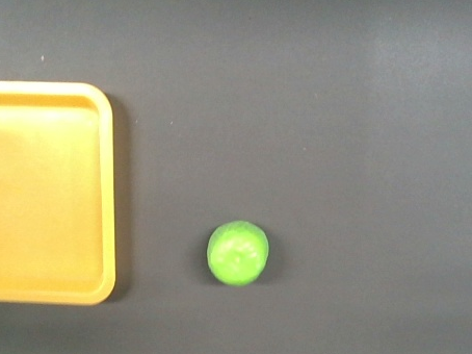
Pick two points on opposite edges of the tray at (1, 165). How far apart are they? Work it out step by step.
True span ~ 25.9 cm
Edges: (2, 81), (2, 300)
Span in the image = 300 - 81 = 219 px
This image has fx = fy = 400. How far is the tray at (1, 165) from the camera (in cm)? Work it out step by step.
Distance from the camera = focal length * true span / span in the image = 400 * 25.9 / 219 = 47.3 cm
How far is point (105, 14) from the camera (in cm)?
46.6
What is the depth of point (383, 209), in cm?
49.8
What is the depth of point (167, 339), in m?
0.53
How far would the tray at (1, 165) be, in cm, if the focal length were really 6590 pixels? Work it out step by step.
Distance from the camera = focal length * true span / span in the image = 6590 * 25.9 / 219 = 779.4 cm
